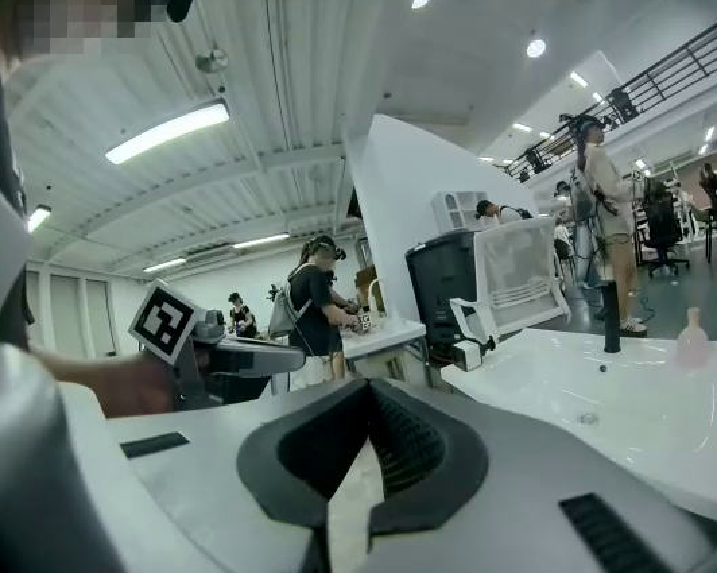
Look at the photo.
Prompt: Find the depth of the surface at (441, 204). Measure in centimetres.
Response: 277.3 cm

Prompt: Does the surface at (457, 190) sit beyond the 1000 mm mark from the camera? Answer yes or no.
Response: yes

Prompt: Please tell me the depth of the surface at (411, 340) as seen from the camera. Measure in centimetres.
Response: 112.5 cm

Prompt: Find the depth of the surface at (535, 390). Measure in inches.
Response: 13.3 in

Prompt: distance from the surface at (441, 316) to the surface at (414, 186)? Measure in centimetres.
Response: 211.5 cm

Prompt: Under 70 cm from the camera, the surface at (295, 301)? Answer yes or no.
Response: no

